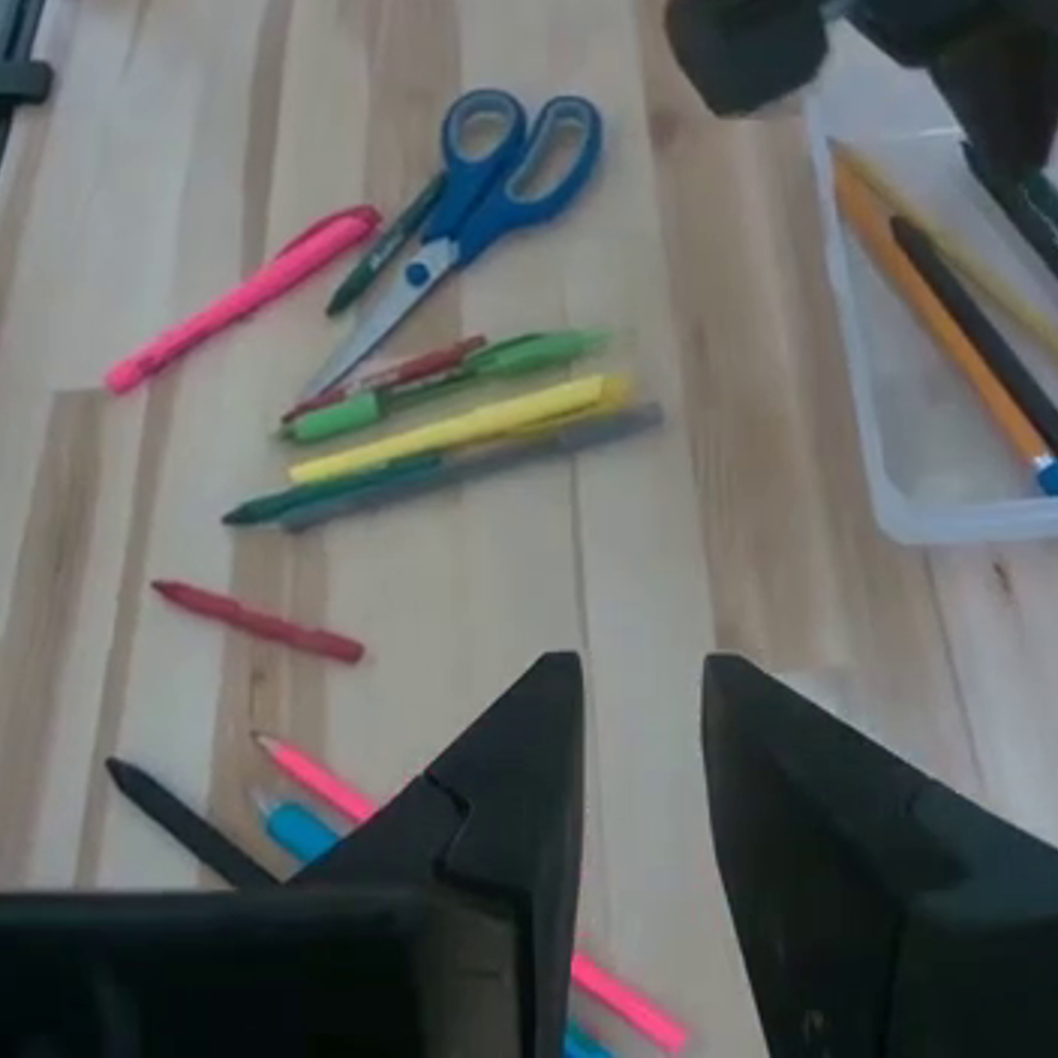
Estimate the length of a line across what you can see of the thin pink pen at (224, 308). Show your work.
True size ≈ 13.6 cm
Edges: (108, 387), (373, 210)
Size in pixels = √((373 − 108)² + (387 − 210)²) = 319 px
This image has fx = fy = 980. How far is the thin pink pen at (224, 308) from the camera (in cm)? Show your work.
Depth = focal length × true size / size in pixels = 980 × 13.6 / 319 = 41.8 cm
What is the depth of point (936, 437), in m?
0.365
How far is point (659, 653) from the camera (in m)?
0.339
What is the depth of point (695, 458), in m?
0.372
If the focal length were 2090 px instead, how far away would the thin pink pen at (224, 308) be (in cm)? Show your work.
Depth = focal length × true size / size in pixels = 2090 × 13.6 / 319 = 89.1 cm
